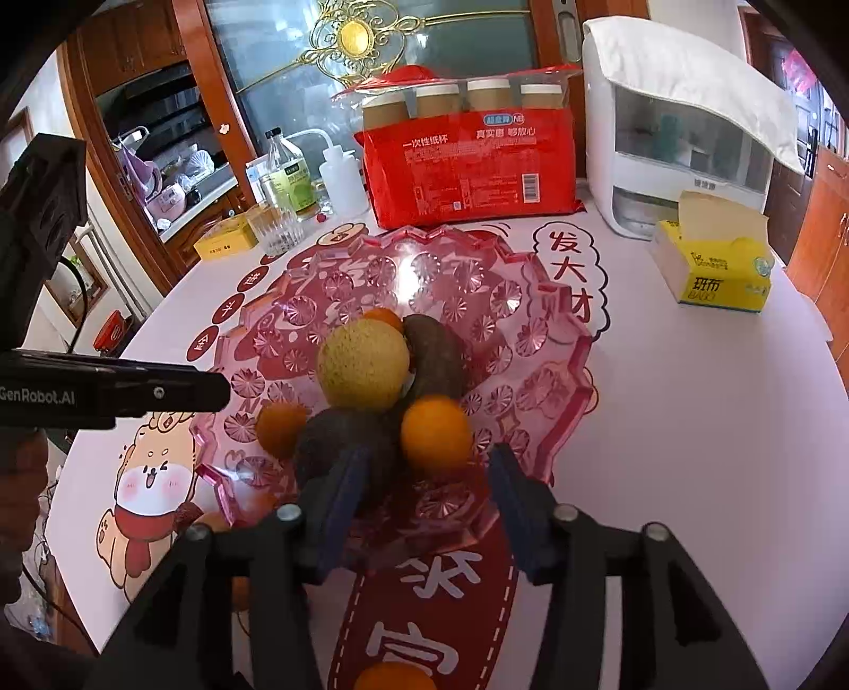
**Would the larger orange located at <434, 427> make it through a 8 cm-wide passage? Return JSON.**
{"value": true}

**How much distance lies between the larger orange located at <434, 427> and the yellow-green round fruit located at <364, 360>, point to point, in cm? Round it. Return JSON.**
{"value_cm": 6}

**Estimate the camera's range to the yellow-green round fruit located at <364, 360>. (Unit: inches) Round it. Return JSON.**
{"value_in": 7}

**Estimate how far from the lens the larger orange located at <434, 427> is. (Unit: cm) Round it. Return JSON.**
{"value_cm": 16}

